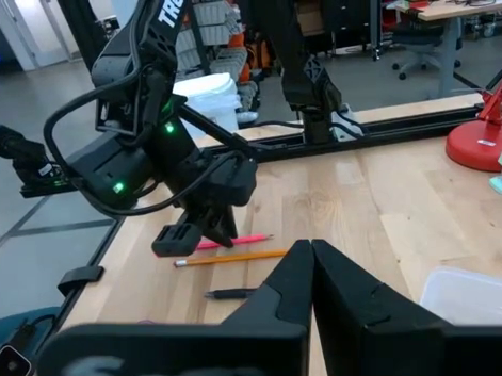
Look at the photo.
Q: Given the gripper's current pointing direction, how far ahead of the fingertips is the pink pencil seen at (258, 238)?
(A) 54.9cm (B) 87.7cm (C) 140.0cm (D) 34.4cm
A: D
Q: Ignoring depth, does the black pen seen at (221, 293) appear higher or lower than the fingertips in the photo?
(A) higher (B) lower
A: B
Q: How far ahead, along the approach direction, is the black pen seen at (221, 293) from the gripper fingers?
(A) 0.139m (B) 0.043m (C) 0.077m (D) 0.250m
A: D
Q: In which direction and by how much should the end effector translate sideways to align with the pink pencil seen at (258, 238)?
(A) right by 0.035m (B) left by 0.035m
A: B
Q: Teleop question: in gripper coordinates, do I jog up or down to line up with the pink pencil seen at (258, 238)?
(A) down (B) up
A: A
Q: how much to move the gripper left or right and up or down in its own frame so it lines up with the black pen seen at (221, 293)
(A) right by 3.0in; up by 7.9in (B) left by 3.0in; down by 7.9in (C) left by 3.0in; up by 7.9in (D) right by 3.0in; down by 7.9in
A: B
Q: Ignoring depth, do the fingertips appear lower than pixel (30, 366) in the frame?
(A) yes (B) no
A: B
